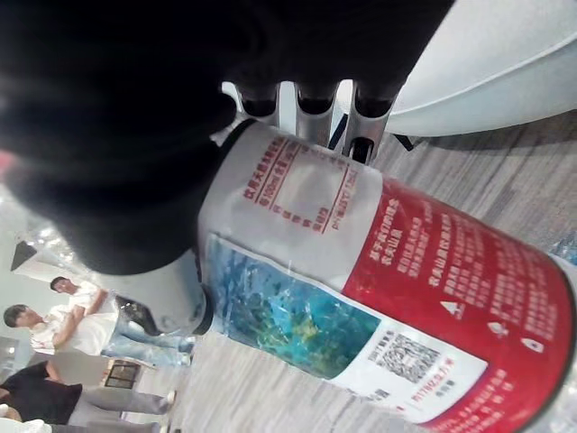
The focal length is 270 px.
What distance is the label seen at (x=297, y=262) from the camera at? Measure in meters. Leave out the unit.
0.075

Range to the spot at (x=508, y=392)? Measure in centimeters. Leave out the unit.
7.3

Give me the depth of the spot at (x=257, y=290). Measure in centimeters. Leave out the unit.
7.8

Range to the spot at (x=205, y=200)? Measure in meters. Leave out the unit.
0.074

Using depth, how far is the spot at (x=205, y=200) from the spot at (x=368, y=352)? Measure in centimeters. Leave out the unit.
6.2

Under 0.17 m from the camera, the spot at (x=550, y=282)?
yes

